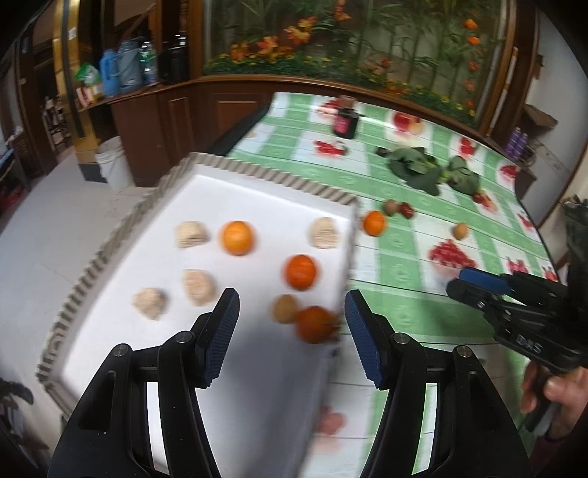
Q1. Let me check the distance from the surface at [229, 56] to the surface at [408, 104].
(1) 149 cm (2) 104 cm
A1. 2

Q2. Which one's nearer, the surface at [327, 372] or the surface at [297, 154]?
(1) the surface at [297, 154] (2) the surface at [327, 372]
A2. 2

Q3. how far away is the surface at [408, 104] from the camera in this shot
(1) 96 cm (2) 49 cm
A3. 1

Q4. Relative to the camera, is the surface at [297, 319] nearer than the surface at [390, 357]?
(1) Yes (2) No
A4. 2

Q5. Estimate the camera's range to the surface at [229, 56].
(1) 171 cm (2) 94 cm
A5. 2

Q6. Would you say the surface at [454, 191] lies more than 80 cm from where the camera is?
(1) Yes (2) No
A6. 2

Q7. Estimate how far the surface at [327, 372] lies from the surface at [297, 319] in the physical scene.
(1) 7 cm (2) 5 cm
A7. 2

